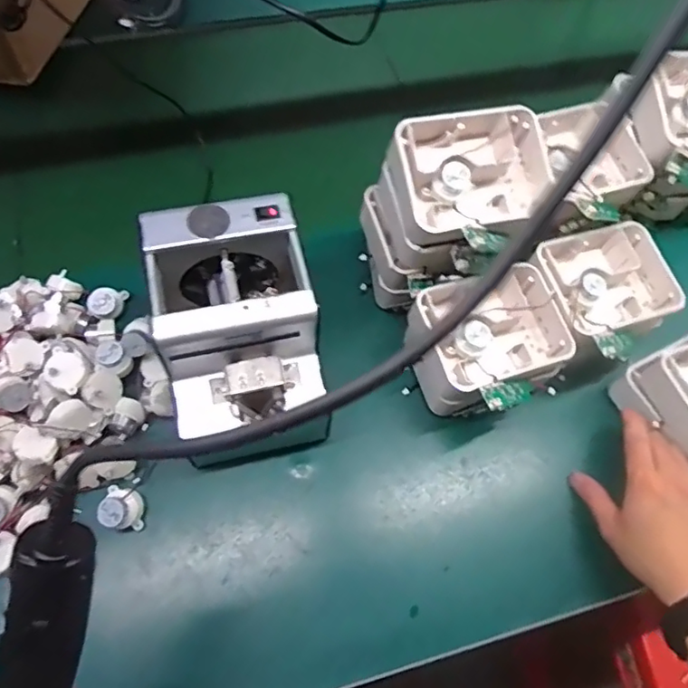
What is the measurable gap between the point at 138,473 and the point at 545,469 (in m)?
0.379

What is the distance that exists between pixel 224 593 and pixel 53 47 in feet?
2.382

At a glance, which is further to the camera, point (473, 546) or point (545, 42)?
point (545, 42)

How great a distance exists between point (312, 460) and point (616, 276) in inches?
13.78

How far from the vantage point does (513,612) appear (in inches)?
19.13

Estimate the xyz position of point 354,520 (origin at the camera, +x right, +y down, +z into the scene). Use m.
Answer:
(0.009, 0.159, 0.521)

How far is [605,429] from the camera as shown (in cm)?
56.8

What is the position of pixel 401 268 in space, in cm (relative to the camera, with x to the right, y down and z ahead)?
(5.4, -7.1, 54.2)

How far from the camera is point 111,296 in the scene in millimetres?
568

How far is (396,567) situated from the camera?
0.506 meters

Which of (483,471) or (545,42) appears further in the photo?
(545,42)

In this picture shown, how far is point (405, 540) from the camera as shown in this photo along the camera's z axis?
0.517 metres

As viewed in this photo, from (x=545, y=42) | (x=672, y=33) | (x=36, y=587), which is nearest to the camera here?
(x=672, y=33)

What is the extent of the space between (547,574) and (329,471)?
0.686 ft

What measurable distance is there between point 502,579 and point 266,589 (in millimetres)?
204

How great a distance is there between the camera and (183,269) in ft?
1.600

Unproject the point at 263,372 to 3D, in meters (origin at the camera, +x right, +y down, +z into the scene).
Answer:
(-0.064, 0.023, 0.462)

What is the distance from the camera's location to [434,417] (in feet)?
1.867

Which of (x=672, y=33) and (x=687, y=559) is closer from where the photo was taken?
(x=672, y=33)

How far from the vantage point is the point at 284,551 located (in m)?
0.505

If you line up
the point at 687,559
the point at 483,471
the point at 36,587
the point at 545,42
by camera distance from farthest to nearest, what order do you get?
the point at 545,42, the point at 483,471, the point at 687,559, the point at 36,587

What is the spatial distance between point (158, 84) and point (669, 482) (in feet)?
2.528

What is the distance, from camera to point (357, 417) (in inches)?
21.87
